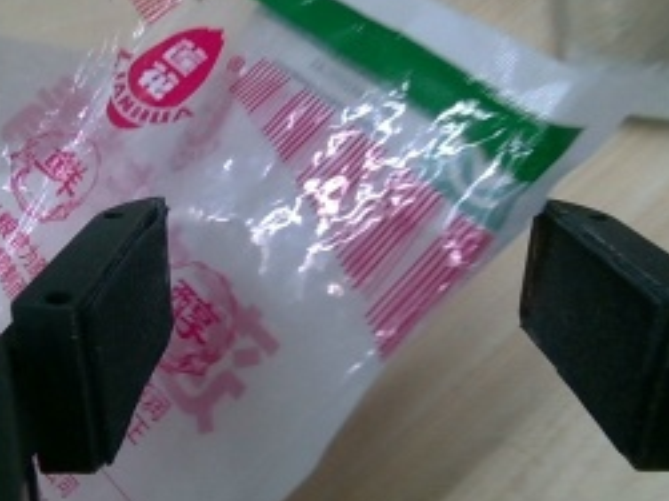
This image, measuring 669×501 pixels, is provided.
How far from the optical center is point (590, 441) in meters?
0.134

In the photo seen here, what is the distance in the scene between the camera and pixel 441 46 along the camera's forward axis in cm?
11.2

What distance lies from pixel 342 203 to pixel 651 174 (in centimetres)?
10.5

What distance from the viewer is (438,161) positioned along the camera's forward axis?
0.105m

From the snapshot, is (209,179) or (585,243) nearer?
(585,243)

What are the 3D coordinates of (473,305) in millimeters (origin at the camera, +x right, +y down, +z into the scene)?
(35, 14, 147)

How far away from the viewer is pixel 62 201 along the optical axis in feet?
0.371

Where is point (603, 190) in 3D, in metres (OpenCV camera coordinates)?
(0.073, -0.016, 0.160)

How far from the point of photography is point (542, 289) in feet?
0.321

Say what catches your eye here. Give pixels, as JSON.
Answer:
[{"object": "crinkled clear plastic bag", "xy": [187, 187]}]

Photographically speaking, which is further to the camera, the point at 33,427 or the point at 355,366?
the point at 355,366

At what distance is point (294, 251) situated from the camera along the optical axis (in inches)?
4.10

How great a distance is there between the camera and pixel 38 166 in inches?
4.76

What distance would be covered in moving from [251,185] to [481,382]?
0.073m

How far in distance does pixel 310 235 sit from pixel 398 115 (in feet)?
0.090

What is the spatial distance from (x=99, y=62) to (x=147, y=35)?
12 mm

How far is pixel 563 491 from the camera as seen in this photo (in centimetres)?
13.0

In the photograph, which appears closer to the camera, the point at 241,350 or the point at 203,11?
the point at 241,350
